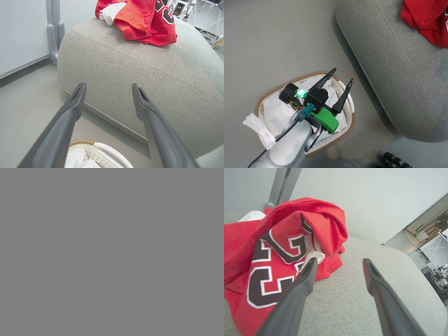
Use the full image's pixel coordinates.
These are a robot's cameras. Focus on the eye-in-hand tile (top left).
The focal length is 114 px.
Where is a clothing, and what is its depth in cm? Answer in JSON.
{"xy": [143, 21], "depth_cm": 27.3}
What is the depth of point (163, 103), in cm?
26.8
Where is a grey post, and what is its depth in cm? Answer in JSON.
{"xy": [54, 30], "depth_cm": 57.4}
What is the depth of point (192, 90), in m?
0.250
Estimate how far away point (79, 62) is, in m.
0.323
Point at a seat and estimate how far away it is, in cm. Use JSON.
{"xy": [154, 81], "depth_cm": 26.5}
